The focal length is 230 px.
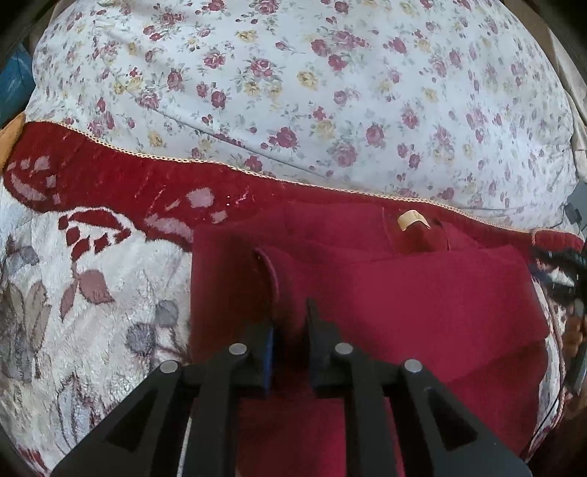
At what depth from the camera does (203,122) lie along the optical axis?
230 millimetres

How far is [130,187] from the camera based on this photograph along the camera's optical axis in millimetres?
217

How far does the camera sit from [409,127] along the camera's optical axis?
0.237 metres

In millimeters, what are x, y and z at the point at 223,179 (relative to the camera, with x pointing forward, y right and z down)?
(246, -77, -77)

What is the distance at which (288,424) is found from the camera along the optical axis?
94 millimetres

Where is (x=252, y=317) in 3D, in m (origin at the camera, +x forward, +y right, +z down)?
(0.125, -0.022, 0.041)

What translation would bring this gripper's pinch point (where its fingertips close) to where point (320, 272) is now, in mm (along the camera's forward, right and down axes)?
(15, 20, -18)

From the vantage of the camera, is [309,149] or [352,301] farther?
[309,149]

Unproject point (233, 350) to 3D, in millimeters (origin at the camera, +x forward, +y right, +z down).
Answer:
(76, -21, 39)

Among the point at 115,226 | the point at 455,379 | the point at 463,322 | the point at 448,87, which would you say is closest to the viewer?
the point at 455,379

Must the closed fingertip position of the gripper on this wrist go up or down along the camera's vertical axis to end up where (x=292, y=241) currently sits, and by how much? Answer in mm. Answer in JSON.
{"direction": "up", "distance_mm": 38}

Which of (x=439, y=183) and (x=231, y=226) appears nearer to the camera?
(x=231, y=226)

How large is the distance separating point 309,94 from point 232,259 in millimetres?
210

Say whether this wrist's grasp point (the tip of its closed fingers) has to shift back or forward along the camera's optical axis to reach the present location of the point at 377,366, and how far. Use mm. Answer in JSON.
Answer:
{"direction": "back", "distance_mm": 59}

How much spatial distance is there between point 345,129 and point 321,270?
0.623ft

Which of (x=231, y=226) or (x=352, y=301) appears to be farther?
(x=231, y=226)

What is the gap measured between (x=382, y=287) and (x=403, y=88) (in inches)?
10.21

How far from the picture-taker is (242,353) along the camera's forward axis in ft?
0.244

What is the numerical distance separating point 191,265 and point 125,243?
9.1cm

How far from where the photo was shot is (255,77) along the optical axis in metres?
0.209

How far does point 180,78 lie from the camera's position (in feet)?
0.647

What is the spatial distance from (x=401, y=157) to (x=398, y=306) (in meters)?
0.217

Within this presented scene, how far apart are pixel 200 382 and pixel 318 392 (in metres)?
0.042

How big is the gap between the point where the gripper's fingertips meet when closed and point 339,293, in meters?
0.031

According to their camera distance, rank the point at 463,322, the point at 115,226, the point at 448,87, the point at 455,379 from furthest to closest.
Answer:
the point at 448,87, the point at 115,226, the point at 463,322, the point at 455,379

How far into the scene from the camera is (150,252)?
0.522ft

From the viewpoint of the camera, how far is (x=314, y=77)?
0.212 meters
